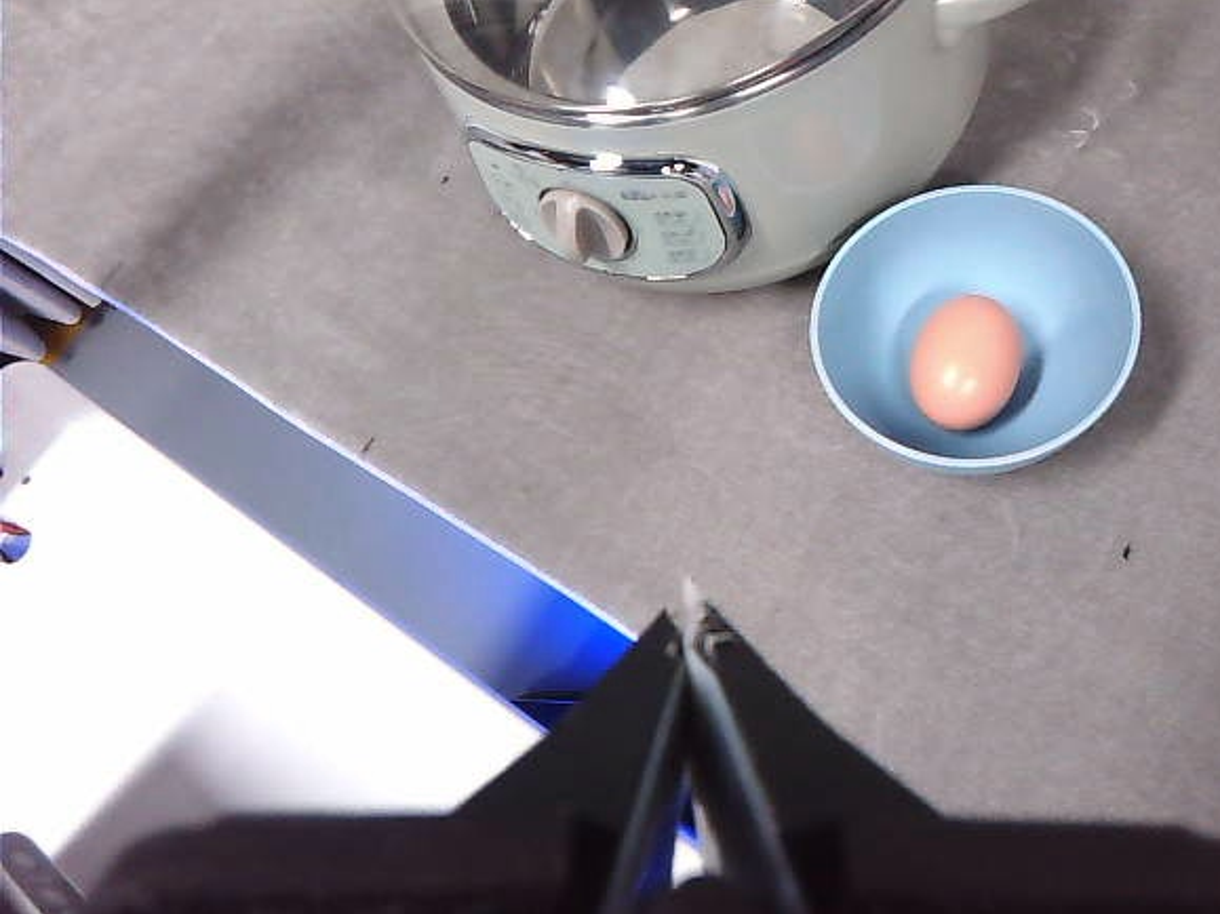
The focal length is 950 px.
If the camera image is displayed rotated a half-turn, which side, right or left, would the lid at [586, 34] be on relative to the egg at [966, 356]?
Right.

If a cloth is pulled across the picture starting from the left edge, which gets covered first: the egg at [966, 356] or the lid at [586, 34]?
The lid.

